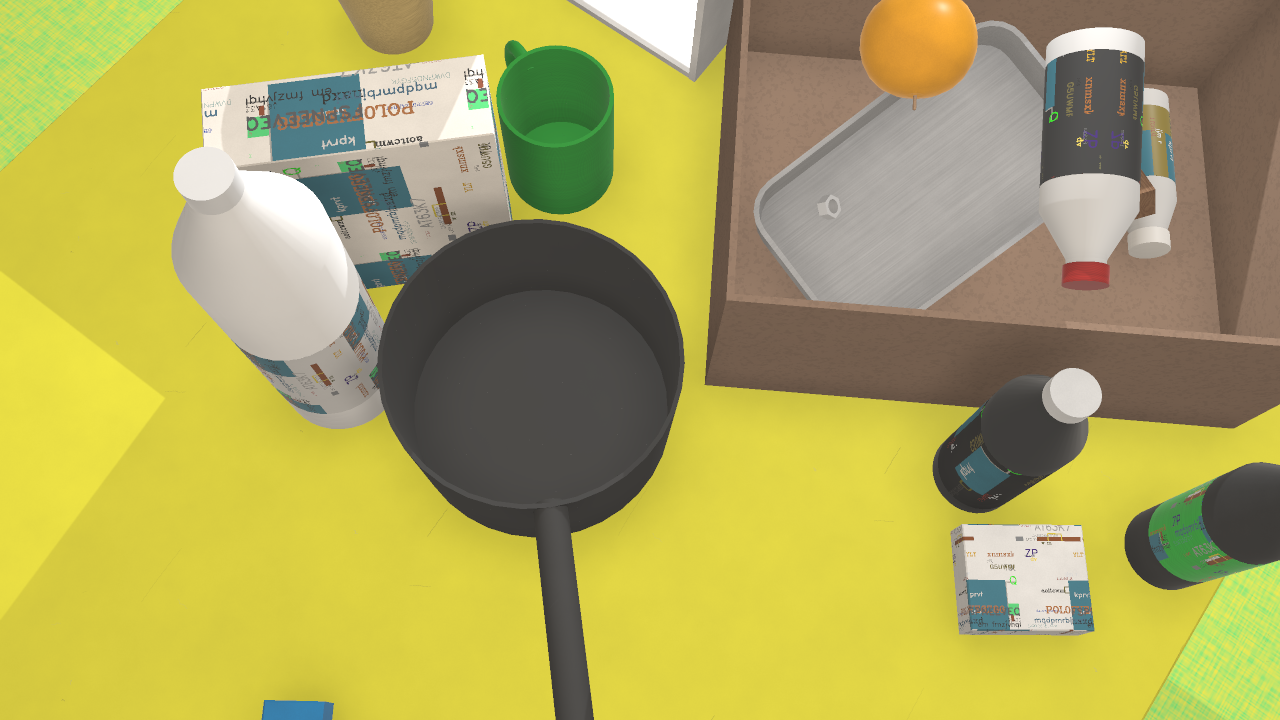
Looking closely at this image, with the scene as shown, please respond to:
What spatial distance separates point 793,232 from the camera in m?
0.878

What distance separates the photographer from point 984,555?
79.4cm

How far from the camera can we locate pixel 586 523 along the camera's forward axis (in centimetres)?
80.4

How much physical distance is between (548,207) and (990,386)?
360mm

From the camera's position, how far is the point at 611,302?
86.4 cm

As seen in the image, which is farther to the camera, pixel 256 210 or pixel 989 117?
pixel 989 117

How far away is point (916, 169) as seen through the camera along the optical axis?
2.843 ft

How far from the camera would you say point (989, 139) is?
2.821ft

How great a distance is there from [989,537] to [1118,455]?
135 mm

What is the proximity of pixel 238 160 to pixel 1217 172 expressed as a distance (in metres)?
0.736

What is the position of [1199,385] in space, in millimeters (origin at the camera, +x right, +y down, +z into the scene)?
(381, 17, 778)

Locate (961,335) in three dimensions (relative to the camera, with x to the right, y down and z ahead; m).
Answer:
(0.204, -0.016, 0.726)

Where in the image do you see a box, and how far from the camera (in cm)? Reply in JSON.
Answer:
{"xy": [1021, 580], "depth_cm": 78.9}

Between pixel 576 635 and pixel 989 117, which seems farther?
pixel 989 117

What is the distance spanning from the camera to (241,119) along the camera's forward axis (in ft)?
2.283

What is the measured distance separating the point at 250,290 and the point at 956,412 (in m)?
0.517

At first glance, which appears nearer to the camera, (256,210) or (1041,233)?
(256,210)

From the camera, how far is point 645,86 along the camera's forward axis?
3.104 feet
